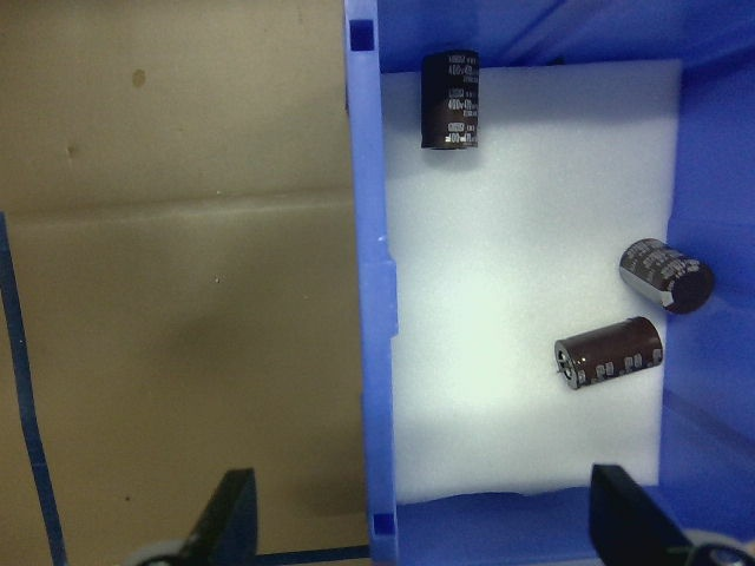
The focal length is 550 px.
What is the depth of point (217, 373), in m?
0.32
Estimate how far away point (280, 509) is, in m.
0.34
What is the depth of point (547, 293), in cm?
31.9
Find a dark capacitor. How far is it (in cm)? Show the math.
Location: (628, 347)
Endpoints: (558, 367), (658, 337)
Apparent size = √((658 - 558)² + (367 - 337)²) = 104 px
Physical size ≈ 5.6 cm
Depth = focal length × physical size / apparent size = 550 × 5.6 / 104 = 29.6 cm
